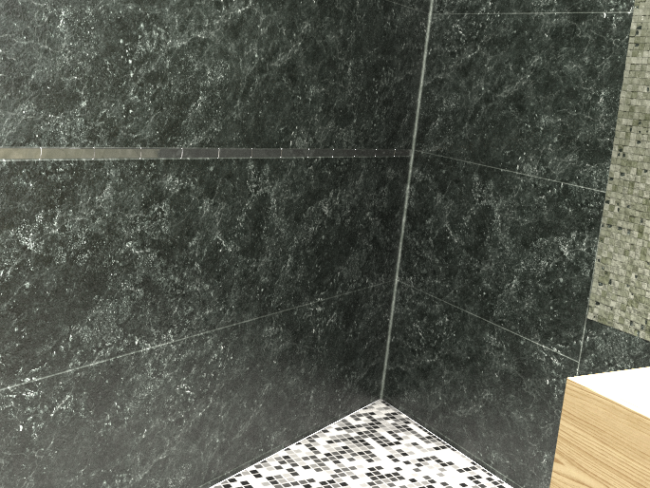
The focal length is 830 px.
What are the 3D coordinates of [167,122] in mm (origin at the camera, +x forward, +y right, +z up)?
(2210, -410, 319)

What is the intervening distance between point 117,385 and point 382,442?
1.22 metres

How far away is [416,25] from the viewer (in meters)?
3.20

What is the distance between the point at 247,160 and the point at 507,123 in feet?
3.18

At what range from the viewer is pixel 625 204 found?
2.43m

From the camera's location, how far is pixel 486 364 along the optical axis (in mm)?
2986

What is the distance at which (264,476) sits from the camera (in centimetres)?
280

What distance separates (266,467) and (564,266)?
1.21 m

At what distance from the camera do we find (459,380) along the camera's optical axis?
3.12 metres

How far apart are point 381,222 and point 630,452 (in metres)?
1.76

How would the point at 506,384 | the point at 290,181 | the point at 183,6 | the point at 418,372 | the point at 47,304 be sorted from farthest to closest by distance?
1. the point at 418,372
2. the point at 506,384
3. the point at 290,181
4. the point at 183,6
5. the point at 47,304

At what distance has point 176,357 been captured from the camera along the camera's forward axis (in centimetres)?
243

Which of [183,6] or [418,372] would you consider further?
[418,372]

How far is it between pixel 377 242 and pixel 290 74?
91cm

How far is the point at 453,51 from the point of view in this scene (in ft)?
10.3

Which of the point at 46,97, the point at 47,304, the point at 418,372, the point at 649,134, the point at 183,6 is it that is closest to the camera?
the point at 46,97

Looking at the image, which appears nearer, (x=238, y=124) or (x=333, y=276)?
(x=238, y=124)

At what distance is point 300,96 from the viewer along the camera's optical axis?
2666 mm

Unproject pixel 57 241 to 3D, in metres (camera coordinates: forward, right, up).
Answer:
(2.00, -0.62, 0.01)

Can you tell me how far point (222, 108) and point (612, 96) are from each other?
1.18 metres

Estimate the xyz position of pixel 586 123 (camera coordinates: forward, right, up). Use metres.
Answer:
(2.56, 0.83, 0.38)

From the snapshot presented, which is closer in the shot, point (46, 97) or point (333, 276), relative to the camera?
point (46, 97)

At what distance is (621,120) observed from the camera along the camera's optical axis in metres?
2.44
